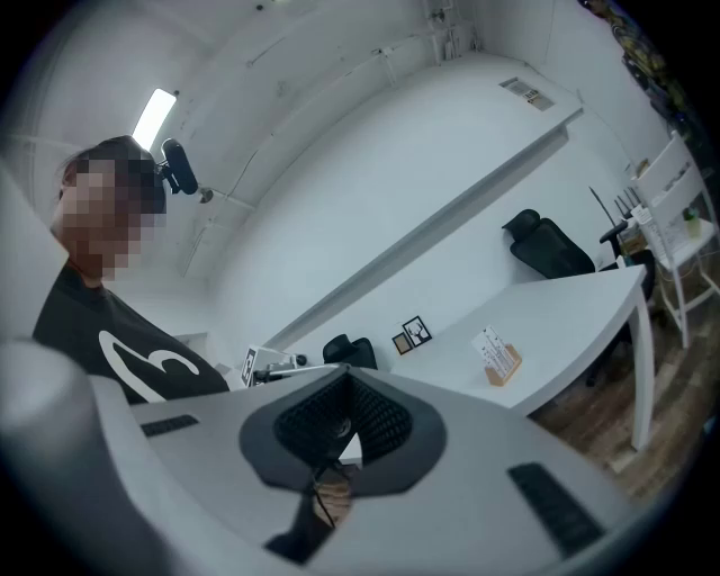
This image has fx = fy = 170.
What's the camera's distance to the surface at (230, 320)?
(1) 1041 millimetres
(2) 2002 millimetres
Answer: (2)
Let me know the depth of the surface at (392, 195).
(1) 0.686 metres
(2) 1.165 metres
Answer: (2)
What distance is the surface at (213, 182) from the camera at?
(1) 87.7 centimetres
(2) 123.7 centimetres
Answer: (2)
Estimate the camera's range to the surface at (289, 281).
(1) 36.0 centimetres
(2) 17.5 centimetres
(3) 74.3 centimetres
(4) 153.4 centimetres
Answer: (4)
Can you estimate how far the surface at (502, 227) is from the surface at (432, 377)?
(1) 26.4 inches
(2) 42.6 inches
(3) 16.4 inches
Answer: (2)
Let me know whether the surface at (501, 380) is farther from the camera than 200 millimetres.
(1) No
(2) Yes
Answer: (2)
